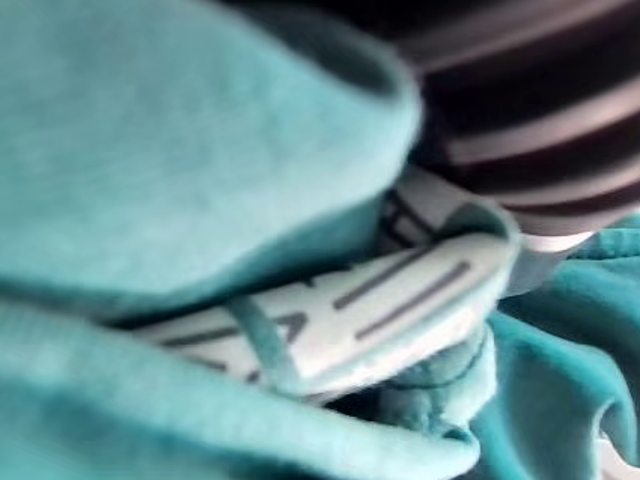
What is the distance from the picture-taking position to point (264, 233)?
0.200 feet

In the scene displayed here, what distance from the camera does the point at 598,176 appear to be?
80 mm

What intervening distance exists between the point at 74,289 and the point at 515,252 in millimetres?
71

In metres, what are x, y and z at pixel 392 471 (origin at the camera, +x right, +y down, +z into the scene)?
(0.011, 0.036, 0.072)

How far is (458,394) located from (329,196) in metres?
0.047

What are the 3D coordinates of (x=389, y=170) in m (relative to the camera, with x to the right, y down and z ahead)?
(0.009, -0.010, 0.064)

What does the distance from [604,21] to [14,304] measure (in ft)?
0.258

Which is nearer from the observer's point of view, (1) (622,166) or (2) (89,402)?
(2) (89,402)

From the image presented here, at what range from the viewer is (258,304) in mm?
62

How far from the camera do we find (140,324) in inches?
2.30

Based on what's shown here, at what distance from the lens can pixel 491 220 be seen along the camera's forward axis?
0.082 metres

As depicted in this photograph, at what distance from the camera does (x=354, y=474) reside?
0.069 metres

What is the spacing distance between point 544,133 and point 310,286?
4.3 cm

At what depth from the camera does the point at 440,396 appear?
8.1cm

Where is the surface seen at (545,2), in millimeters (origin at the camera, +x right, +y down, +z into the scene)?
(26, -28, 55)

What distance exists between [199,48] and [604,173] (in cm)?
6.9

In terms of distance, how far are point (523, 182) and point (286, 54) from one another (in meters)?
0.049

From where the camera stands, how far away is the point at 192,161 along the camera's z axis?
0.166ft

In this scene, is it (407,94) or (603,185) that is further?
(603,185)

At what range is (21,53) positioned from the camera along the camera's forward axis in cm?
4.1
